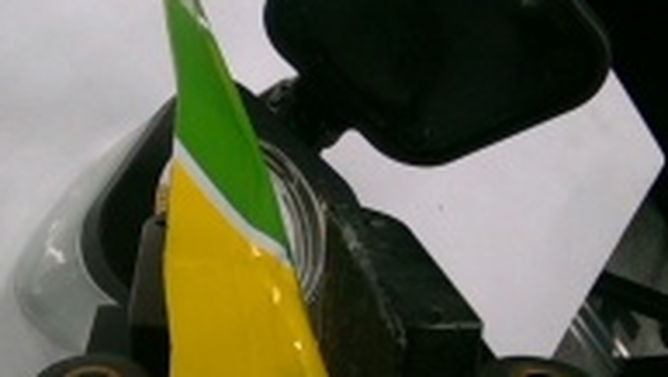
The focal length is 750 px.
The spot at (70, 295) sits 252 millimetres from the camera.
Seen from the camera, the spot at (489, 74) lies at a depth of 207 millimetres.
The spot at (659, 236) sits 1656 millimetres from the camera.
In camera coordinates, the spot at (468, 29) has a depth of 200 millimetres.
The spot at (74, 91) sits 279 millimetres from the camera.
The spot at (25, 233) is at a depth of 251 millimetres.
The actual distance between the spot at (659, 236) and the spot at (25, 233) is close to 1596 millimetres.
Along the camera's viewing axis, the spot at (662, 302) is 1508 millimetres out.
